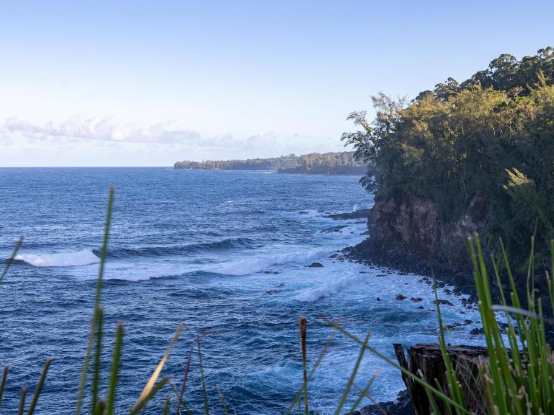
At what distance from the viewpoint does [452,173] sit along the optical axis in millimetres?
37978

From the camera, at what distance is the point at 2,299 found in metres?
33.4

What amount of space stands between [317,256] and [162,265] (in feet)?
45.8

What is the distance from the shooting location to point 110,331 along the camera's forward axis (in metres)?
27.0

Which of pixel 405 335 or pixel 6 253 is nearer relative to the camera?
pixel 405 335

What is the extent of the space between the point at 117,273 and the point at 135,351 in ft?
58.7

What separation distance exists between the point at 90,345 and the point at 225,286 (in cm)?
3756

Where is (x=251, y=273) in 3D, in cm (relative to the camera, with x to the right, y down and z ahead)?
(-209, 542, 4218)

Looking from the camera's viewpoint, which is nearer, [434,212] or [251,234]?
[434,212]

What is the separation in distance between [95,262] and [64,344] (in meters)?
22.3

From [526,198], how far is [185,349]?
1782cm

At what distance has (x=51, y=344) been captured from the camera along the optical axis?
84.2 feet

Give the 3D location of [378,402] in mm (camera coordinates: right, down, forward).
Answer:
(3698, 7116, 18948)

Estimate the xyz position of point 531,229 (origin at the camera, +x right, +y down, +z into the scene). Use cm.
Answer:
(1361, 117, 2807)

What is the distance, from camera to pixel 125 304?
1299 inches

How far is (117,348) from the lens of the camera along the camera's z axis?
2.38 feet

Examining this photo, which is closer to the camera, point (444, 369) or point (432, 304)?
point (444, 369)

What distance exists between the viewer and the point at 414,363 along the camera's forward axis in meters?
2.36

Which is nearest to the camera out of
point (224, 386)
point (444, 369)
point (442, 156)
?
point (444, 369)

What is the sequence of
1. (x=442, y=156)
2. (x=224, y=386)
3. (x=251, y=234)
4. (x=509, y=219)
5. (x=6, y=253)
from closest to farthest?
(x=224, y=386) → (x=509, y=219) → (x=442, y=156) → (x=6, y=253) → (x=251, y=234)

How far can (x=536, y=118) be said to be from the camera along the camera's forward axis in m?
29.2

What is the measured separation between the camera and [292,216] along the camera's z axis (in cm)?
7871

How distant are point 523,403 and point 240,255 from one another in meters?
48.8
